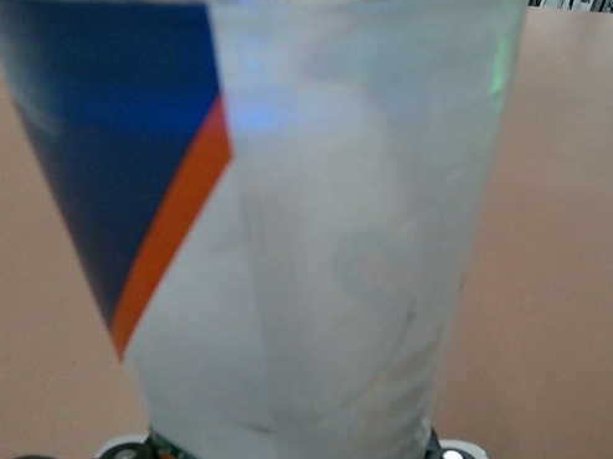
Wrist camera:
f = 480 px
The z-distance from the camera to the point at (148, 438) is 5 inches.
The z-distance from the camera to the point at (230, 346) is 3 inches.
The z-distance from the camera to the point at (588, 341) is 11 inches.
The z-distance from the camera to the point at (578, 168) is 18 inches.
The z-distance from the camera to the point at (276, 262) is 3 inches.
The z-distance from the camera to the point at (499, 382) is 10 inches.
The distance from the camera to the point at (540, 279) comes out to 13 inches.
